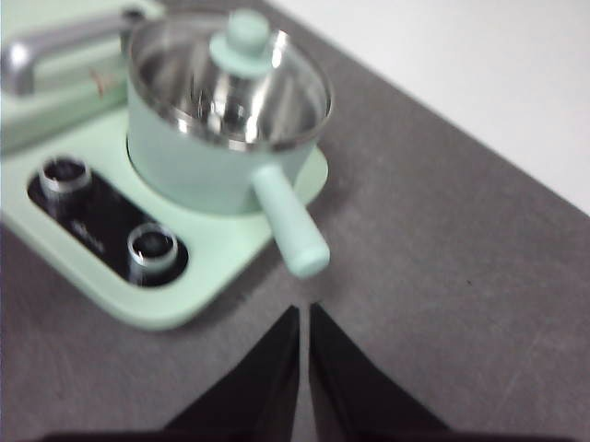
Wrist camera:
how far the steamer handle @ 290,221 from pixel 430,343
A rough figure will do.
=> approximately 22 cm
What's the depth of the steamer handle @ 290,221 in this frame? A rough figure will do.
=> approximately 29 cm
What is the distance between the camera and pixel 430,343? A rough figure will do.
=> approximately 41 cm
